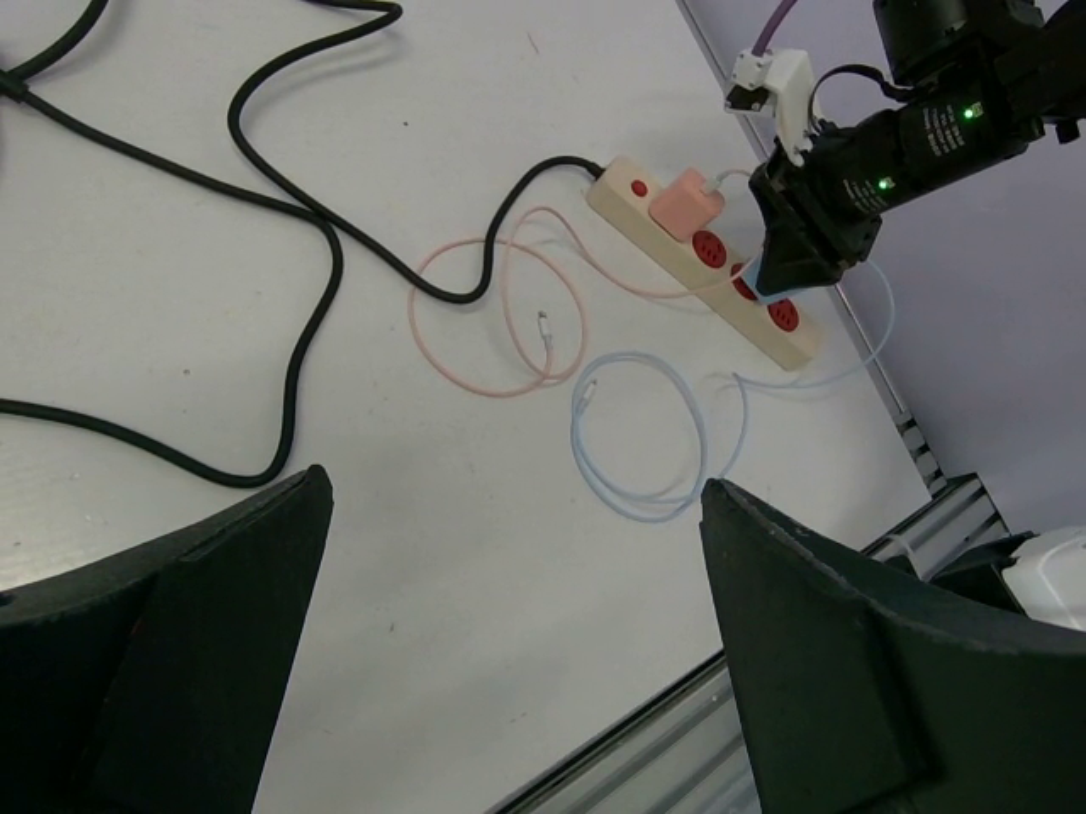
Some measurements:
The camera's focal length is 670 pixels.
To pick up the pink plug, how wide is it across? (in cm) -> The real width of the pink plug is roughly 4.8 centimeters.
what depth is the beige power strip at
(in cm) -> Measured from the camera, the beige power strip is 58.3 centimeters away.
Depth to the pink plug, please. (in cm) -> From the lens, the pink plug is about 52.4 centimeters away.
